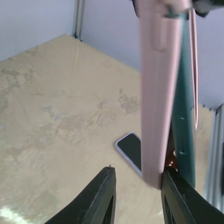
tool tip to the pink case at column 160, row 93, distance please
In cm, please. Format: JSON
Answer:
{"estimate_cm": 5.3}
